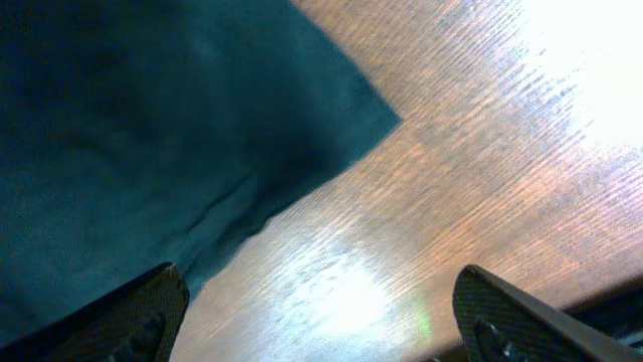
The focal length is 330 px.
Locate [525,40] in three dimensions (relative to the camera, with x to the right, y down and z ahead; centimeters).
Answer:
(7.1, -4.8, 11.1)

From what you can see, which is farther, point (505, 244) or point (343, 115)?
point (505, 244)

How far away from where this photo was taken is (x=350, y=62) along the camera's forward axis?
0.403 ft

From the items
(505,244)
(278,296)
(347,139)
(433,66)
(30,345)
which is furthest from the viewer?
(278,296)

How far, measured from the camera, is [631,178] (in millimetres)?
134

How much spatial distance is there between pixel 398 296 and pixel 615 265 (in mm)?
109

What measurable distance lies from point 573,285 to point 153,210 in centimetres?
23.2

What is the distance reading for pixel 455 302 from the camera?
9.7 centimetres

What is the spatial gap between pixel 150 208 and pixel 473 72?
0.563ft

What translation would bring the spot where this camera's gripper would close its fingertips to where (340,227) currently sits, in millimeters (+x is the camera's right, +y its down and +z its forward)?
(11, -10, 76)

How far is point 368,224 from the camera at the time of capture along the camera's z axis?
0.548 feet

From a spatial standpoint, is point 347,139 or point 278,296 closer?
point 347,139

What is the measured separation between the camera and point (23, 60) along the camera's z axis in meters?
0.139

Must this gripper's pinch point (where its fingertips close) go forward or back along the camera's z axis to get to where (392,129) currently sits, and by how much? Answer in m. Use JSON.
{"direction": "forward", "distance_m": 0.041}

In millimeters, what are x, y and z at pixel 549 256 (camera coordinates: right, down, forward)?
(117, 39, 164)

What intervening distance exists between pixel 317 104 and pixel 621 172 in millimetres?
128

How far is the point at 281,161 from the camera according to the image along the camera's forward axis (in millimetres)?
152

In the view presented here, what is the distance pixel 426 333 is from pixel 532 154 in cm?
13.9

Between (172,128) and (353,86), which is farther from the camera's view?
(172,128)

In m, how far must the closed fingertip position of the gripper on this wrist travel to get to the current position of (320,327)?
0.147

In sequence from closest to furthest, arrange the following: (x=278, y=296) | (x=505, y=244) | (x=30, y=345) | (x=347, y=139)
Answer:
(x=30, y=345)
(x=347, y=139)
(x=505, y=244)
(x=278, y=296)

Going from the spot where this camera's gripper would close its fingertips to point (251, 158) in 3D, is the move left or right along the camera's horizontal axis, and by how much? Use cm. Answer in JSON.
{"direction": "left", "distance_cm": 3.1}

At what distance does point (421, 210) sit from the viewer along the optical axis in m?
0.158

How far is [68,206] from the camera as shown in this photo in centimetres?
18.8

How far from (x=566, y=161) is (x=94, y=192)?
0.231 metres

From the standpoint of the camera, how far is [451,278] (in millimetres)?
181

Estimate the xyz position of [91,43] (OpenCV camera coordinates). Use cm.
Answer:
(-9.2, -5.5, 13.1)
